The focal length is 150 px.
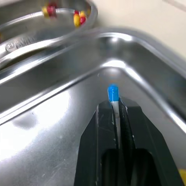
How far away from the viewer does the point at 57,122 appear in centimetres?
12.0

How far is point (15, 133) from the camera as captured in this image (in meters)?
0.12

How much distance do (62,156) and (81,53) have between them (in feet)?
0.29

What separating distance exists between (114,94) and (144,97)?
3.2 centimetres

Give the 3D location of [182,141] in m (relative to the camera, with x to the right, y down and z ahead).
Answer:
(0.061, 0.033, 0.098)

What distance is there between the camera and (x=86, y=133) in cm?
7.0

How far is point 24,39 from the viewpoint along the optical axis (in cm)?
20.1

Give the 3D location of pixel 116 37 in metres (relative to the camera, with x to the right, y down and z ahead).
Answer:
(0.021, -0.050, 0.136)

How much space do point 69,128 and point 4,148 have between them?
0.05 metres

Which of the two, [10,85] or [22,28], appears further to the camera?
[22,28]

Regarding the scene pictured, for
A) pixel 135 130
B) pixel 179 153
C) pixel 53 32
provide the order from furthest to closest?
pixel 53 32, pixel 179 153, pixel 135 130

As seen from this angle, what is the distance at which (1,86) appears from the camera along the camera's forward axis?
0.402 ft

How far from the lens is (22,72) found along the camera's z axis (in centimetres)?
12.2

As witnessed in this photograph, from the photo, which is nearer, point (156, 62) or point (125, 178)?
point (125, 178)

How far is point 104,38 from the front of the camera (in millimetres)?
137

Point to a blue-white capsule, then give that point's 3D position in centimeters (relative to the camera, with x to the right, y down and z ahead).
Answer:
(113, 93), at (1.4, 0.0, 10.6)

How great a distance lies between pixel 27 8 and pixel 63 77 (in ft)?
0.46

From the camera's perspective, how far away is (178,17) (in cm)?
17.8
